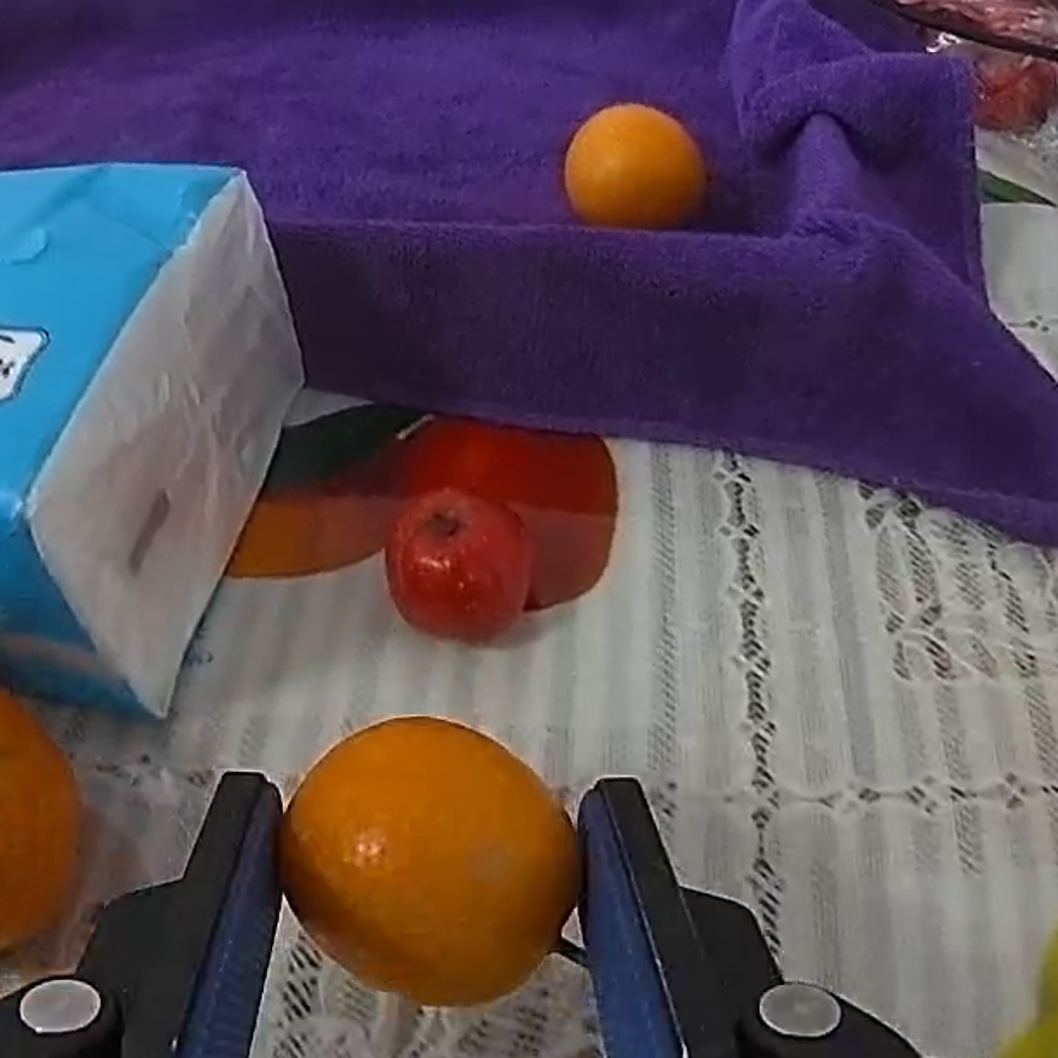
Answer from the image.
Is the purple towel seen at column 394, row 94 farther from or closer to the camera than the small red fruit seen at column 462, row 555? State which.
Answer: farther
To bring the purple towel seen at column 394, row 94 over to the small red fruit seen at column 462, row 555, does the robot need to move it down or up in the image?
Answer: down
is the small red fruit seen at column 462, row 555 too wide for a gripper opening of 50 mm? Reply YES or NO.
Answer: NO
